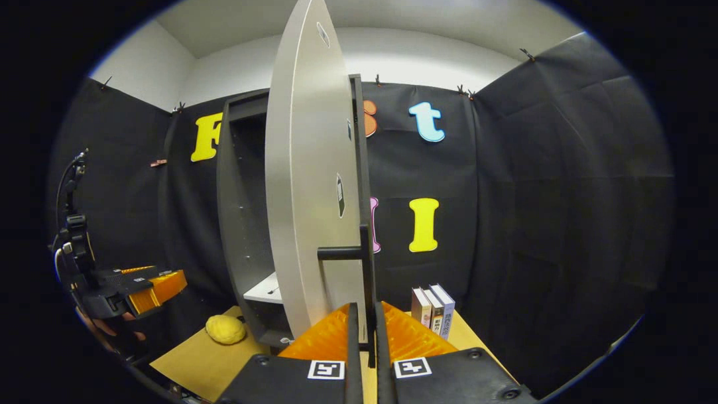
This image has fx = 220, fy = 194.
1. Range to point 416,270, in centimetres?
110.4 cm
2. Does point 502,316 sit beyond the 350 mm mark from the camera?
Yes
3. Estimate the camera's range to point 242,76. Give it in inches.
31.7 in
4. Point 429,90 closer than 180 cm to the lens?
Yes
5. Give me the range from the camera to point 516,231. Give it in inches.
31.1 in
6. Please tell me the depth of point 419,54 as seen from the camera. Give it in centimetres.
112.0 cm
